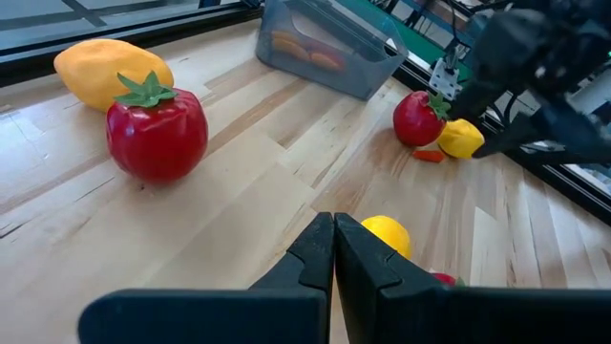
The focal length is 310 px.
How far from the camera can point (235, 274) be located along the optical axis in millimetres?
211

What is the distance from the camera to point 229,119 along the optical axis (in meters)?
0.31

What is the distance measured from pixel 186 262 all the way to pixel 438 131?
328 mm

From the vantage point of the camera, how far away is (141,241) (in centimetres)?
19.9

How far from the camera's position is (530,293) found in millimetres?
35

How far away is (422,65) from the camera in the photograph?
1.985ft

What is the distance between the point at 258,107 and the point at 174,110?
147 millimetres

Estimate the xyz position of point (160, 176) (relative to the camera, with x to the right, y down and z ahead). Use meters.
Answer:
(-0.097, 0.001, 0.205)

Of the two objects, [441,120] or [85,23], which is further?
[85,23]

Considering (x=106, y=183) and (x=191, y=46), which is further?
(x=191, y=46)

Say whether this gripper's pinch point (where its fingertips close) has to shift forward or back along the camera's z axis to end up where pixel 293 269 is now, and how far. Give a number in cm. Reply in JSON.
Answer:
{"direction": "back", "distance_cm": 4.5}

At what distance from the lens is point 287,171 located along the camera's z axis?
0.29 meters

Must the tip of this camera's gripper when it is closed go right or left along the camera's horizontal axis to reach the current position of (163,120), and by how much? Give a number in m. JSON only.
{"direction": "left", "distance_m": 0.099}

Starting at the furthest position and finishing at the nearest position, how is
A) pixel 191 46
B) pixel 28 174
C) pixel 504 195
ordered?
pixel 504 195, pixel 191 46, pixel 28 174

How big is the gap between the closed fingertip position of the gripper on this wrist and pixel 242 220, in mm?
145

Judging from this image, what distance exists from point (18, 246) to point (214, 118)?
0.570 feet

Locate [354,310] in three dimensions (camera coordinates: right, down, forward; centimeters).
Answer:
(1.2, 3.3, 7.6)

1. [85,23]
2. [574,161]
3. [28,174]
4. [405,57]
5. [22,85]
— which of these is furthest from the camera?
[85,23]

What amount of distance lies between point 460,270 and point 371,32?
0.41 metres

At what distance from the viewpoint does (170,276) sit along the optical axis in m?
0.19

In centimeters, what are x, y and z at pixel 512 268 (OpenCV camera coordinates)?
(22.7, 10.5, 34.0)

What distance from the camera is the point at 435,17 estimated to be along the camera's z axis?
1332 mm

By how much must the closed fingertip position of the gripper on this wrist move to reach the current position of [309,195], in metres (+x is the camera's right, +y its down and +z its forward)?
(-0.008, 0.000, 0.177)

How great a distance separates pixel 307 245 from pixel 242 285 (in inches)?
5.91

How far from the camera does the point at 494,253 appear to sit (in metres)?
0.34

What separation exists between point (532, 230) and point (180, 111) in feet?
1.48
